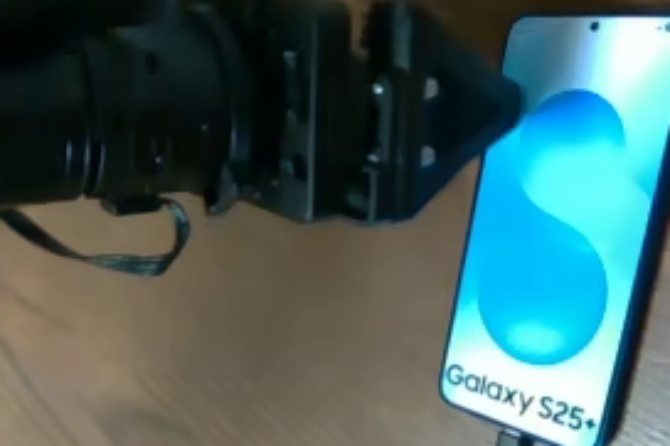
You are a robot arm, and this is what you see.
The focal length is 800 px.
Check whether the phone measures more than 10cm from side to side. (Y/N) N
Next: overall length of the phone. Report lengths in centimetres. about 15cm
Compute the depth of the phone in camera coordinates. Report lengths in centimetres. about 29cm
